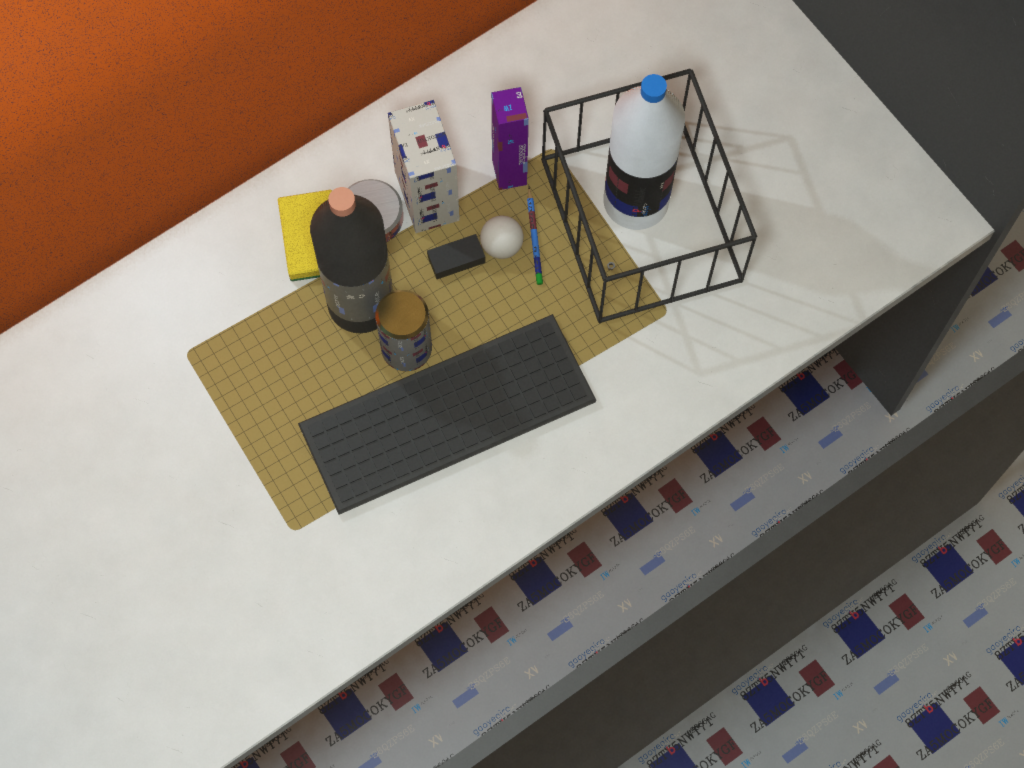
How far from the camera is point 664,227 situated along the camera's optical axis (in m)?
2.47

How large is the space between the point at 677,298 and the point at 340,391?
0.45 meters

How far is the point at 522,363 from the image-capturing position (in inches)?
93.93

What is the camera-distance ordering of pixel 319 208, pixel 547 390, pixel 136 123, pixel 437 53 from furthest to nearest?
pixel 437 53 > pixel 136 123 > pixel 547 390 > pixel 319 208

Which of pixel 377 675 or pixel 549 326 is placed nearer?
pixel 549 326

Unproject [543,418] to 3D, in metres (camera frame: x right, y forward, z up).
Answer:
(0.040, 2.361, -0.044)

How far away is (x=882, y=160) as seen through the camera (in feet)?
8.21

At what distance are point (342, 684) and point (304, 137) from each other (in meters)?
1.01

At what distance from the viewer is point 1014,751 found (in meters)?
2.96

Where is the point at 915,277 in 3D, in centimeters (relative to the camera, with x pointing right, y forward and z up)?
(53.1, 244.5, 14.0)

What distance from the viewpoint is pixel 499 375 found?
7.798 ft

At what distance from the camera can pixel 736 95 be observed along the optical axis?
2.54 meters

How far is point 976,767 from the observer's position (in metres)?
2.96

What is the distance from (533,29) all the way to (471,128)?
6.90 inches

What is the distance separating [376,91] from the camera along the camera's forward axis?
2.94 m

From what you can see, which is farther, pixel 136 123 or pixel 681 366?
pixel 136 123

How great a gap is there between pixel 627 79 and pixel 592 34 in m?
0.08

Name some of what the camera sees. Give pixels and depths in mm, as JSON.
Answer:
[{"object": "bottle", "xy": [643, 154], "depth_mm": 2261}]
